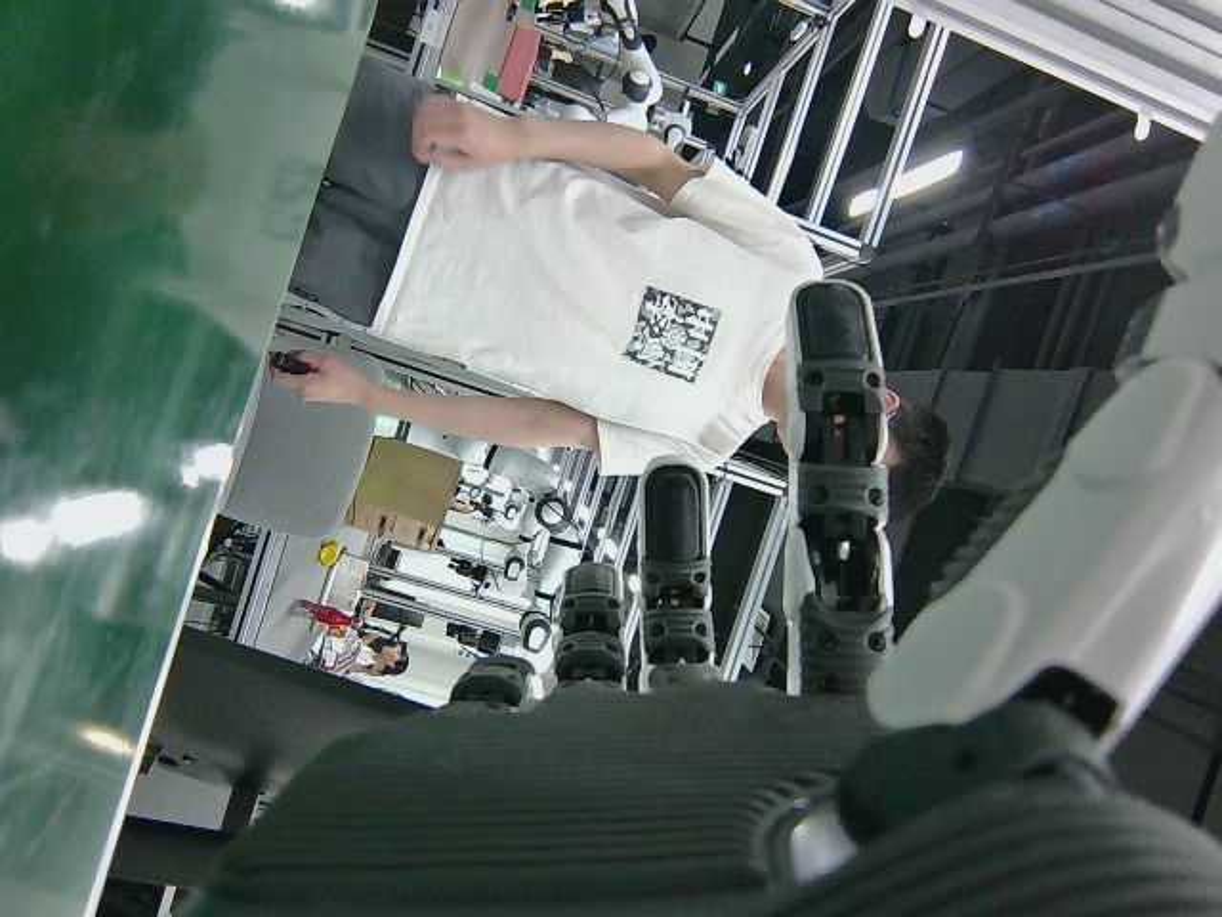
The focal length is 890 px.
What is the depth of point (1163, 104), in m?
0.49
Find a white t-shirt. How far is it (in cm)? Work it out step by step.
Location: (631, 306)
Opposite edges: (411, 225), (773, 358)
Apparent size = sqrt((773 - 411)^2 + (358 - 225)^2) = 386 px
Actual size ≈ 53.9 cm
Distance = focal length * actual size / apparent size = 890 * 53.9 / 386 = 124.3 cm
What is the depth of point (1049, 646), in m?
0.08
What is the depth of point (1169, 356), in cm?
8.4
